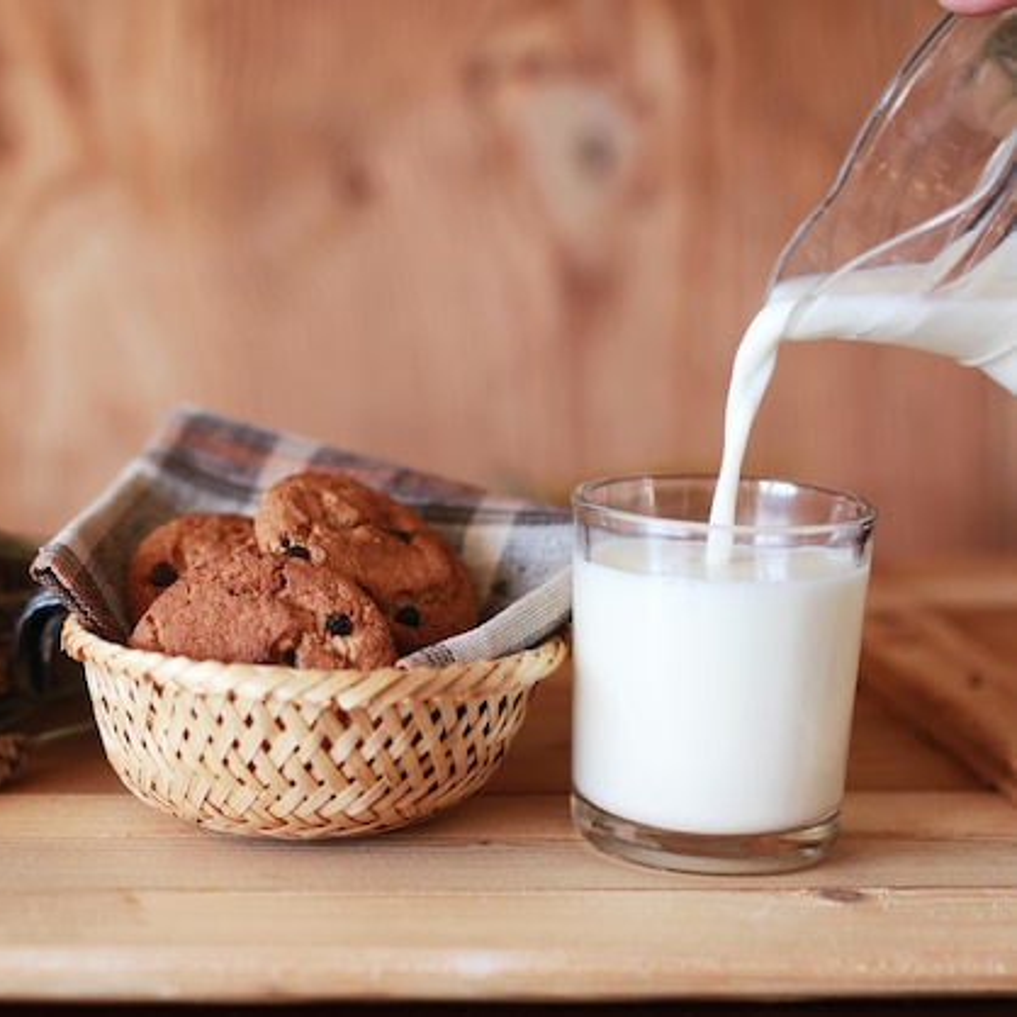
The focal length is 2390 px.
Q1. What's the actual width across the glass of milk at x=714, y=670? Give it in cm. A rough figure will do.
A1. 7 centimeters

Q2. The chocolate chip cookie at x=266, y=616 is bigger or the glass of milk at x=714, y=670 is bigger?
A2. the glass of milk

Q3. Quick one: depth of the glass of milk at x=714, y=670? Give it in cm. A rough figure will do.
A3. 61 centimeters

